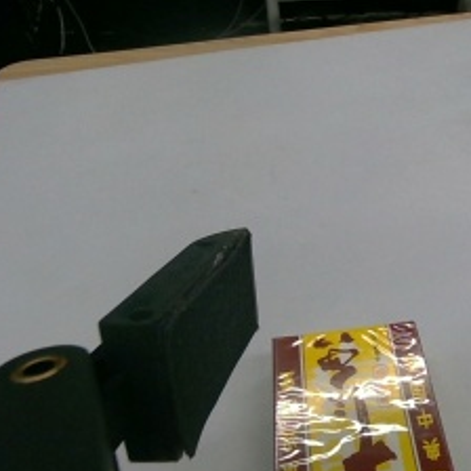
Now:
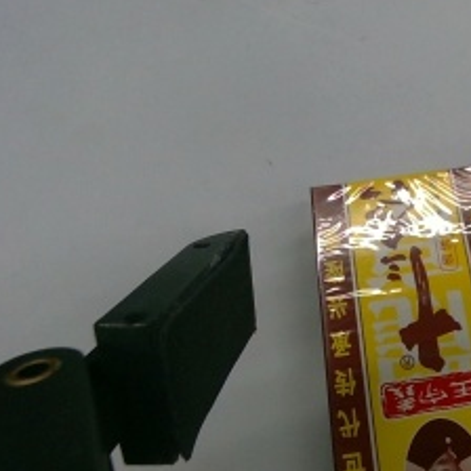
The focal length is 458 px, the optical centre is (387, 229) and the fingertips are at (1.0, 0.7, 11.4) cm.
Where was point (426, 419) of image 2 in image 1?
out of view
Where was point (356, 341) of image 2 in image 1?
out of view
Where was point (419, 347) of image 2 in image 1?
out of view
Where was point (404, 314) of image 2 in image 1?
[348, 446]
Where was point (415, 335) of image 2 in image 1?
[356, 464]
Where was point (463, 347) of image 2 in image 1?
out of view
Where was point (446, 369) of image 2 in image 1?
out of view
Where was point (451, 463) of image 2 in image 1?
out of view
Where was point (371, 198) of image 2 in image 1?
[322, 347]
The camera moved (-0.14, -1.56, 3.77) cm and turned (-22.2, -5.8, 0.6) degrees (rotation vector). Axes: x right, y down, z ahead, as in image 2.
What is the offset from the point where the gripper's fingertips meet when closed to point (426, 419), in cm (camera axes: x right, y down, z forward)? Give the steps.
In image 1: out of view, so can't triangulate
Depth by eye ≈ 12.4 cm
Right of the camera = (x - centre x) * depth / focal length = (426 - 387) * 12.4 / 458 = 1.1 cm
Down from the camera = (y - centre y) * depth / focal length = (419 - 229) * 12.4 / 458 = 5.1 cm
Offset = (right, down, depth) - fingertips = (1.1, 5.1, 12.4) - (1.0, 0.7, 11.4) = (0.1, 4.4, 1.0) cm
Between the fingers? no
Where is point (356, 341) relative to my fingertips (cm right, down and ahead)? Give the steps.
In image 1: out of view, so can't triangulate
Depth by eye ≈ 13.3 cm
Right of the camera = (x - centre x) * depth / focal length = (356 - 387) * 13.3 / 458 = -0.9 cm
Down from the camera = (y - centre y) * depth / focal length = (341 - 229) * 13.3 / 458 = 3.3 cm
Offset = (right, down, depth) - fingertips = (-0.9, 3.3, 13.3) - (1.0, 0.7, 11.4) = (-1.9, 2.6, 1.9) cm
Between the fingers? no
